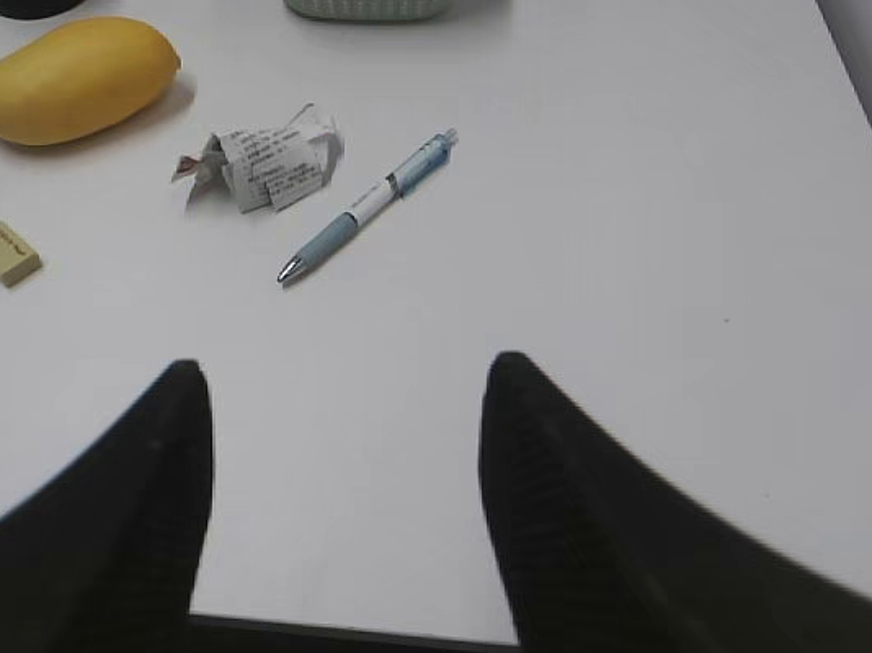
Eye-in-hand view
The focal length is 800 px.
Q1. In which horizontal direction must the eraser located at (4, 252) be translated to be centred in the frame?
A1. Right

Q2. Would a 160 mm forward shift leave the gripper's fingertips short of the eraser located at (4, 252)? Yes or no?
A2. Yes

